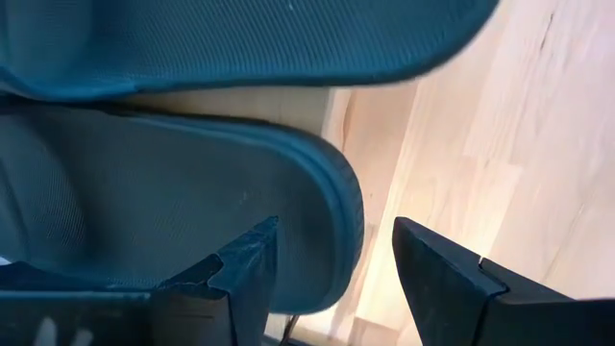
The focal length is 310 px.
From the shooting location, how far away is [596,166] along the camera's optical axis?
0.735 ft

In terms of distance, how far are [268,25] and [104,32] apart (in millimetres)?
70

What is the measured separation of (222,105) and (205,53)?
0.097 ft

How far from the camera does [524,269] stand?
0.849 feet

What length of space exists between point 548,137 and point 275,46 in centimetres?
22.7

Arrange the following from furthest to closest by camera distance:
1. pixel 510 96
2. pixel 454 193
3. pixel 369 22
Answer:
1. pixel 454 193
2. pixel 510 96
3. pixel 369 22

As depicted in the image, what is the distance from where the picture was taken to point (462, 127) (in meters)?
0.24

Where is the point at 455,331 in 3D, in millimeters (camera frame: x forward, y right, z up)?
(68, 32, -34)

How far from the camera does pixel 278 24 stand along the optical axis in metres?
0.10

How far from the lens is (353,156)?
27.0 centimetres

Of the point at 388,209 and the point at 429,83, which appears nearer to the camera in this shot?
the point at 429,83

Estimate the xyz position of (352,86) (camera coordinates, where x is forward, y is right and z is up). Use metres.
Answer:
(0.092, 0.012, 0.027)

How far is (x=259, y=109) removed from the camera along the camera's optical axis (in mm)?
132

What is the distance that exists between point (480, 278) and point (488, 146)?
0.21 meters

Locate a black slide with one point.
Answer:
(173, 211)

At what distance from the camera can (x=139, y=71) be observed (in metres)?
0.12

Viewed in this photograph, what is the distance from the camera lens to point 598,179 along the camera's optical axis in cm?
22.6

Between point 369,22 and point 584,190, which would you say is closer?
point 369,22
